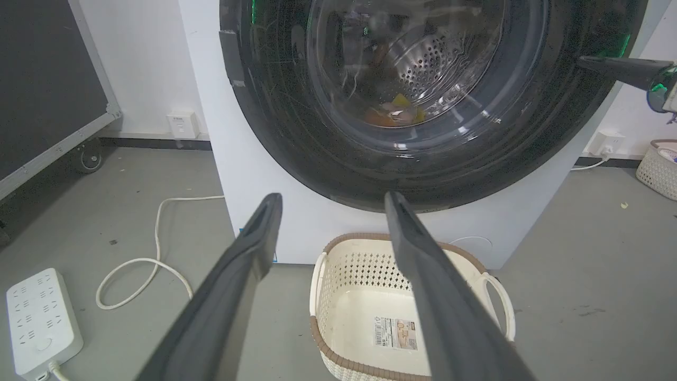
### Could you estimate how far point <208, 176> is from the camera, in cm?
90.8 cm

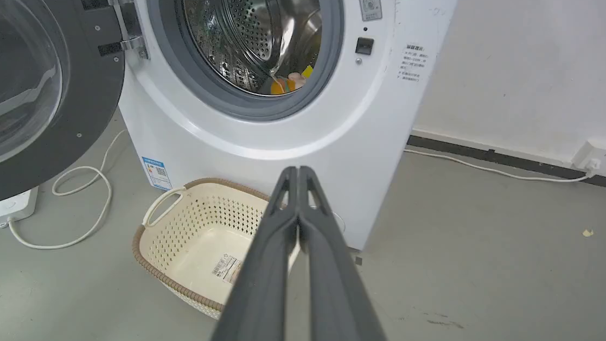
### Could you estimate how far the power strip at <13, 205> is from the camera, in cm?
65.6 cm

